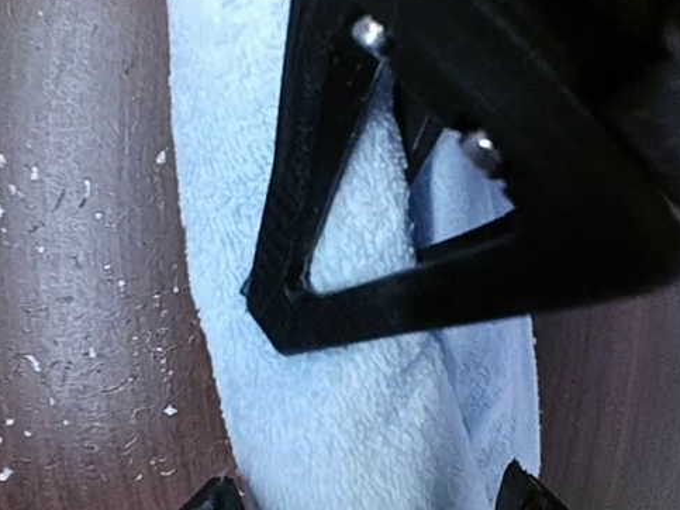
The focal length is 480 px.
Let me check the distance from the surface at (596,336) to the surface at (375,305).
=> about 122 mm
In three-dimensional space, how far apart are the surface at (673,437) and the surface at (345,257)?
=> about 191 mm
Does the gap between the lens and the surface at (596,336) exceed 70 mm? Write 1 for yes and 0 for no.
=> 1
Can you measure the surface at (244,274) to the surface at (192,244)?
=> about 15 mm
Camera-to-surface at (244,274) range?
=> about 95 mm
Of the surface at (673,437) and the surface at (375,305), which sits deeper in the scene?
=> the surface at (673,437)
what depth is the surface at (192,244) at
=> about 100 mm
